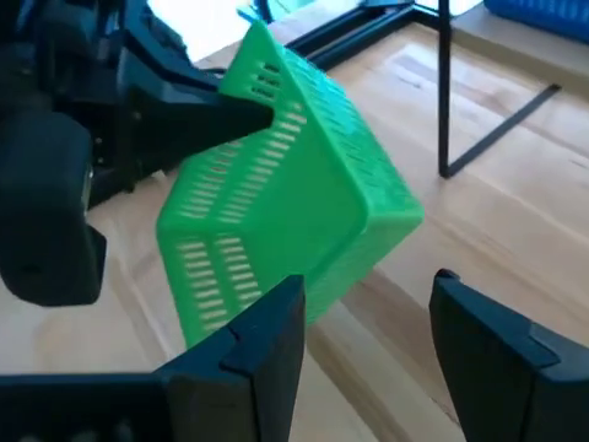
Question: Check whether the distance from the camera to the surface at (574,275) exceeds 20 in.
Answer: No

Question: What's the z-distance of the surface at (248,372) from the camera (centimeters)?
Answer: 5.8 cm

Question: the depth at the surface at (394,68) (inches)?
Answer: 20.2 in

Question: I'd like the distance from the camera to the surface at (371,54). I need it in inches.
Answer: 21.6 in

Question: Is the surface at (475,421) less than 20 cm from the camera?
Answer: Yes

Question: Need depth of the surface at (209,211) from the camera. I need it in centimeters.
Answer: 26.2 cm

